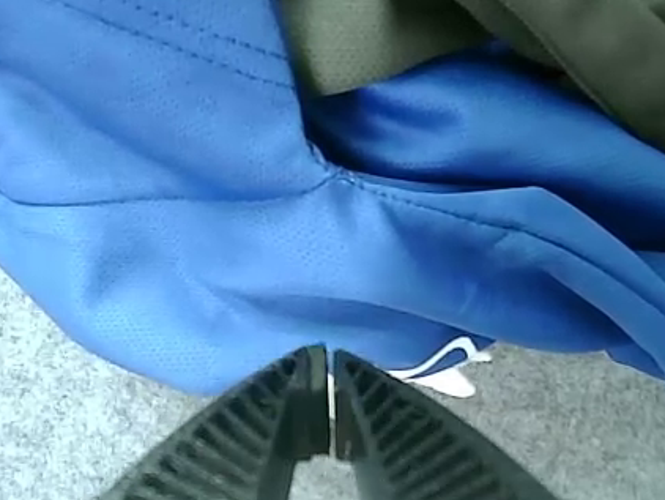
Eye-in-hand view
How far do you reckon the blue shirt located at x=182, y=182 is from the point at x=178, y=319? Roughly 37 mm.
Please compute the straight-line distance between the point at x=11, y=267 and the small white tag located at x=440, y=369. The distance is about 120 mm.
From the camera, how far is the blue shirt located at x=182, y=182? Estimated at 165 mm.
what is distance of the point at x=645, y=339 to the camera Maybe 156 mm.
